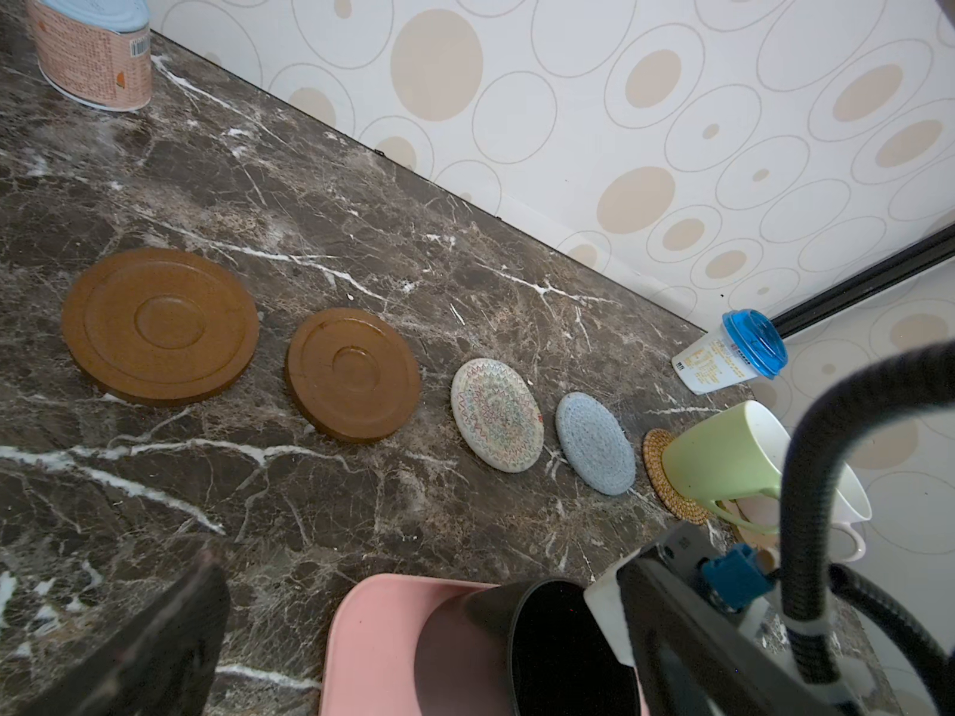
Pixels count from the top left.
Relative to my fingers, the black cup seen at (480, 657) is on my right.
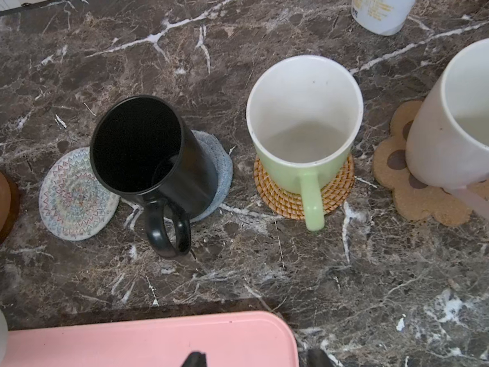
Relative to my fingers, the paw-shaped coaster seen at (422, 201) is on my right.
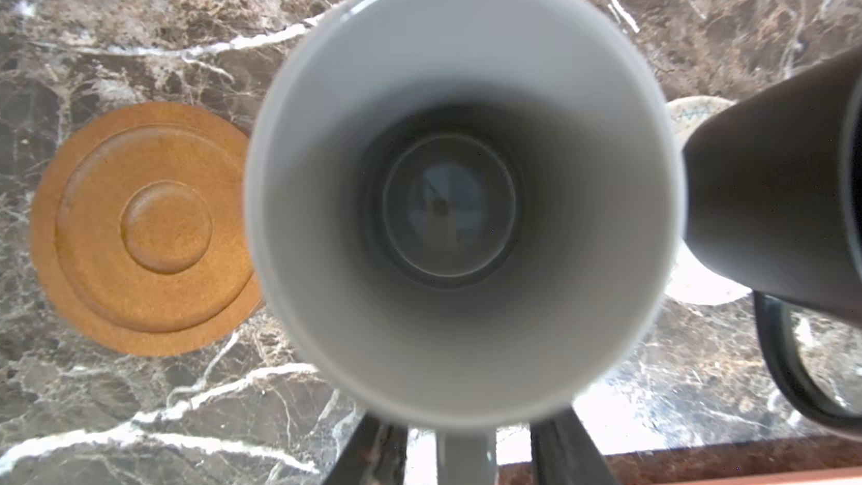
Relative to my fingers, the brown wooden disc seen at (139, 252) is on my left.
